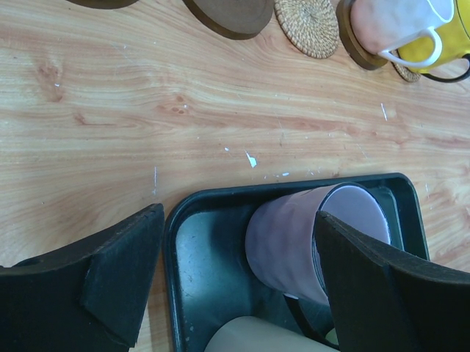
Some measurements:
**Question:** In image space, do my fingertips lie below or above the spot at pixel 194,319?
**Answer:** above

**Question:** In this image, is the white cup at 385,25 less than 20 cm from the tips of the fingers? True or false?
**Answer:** false

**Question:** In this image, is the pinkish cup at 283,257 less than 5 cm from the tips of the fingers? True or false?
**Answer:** false

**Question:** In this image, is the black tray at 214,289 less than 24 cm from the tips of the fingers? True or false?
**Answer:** true

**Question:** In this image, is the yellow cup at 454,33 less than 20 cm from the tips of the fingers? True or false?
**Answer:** false

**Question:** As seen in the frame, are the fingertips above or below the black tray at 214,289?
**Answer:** above

